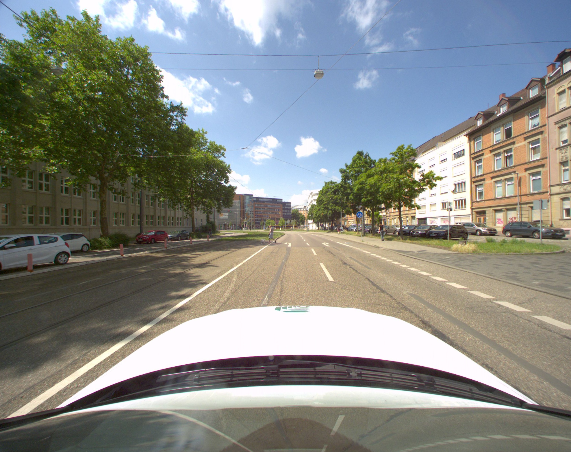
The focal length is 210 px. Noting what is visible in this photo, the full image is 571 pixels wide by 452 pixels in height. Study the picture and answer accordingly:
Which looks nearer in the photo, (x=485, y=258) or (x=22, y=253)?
(x=22, y=253)

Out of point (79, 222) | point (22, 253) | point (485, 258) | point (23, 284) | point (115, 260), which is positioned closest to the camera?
point (23, 284)

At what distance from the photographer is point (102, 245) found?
17823 mm

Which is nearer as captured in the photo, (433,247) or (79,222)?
(433,247)

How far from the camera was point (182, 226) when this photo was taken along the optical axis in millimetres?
49127

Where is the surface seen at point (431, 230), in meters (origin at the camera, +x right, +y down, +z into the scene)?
(13.24, 0.58, 19.87)

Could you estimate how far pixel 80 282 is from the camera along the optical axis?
646 cm

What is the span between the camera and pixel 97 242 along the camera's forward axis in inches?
696

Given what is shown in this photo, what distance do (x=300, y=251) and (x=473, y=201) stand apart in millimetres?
32280

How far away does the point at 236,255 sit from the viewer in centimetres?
1190

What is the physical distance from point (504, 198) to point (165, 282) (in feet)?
122

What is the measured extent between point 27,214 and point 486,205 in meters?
53.7

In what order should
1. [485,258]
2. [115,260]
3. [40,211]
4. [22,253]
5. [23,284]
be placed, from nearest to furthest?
1. [23,284]
2. [22,253]
3. [485,258]
4. [115,260]
5. [40,211]

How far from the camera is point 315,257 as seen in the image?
10619 mm

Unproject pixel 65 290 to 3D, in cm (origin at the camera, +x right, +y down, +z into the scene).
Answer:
(-590, 170, 561)

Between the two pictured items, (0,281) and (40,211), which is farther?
(40,211)

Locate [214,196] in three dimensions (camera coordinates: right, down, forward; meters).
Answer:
(-14.24, -5.28, 40.38)

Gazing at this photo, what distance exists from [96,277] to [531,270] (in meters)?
14.7

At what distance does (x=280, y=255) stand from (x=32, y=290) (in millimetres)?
8706

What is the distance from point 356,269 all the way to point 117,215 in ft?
121

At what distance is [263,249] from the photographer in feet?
48.0

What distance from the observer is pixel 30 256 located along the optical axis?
7759mm

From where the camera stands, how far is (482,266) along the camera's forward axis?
827 centimetres
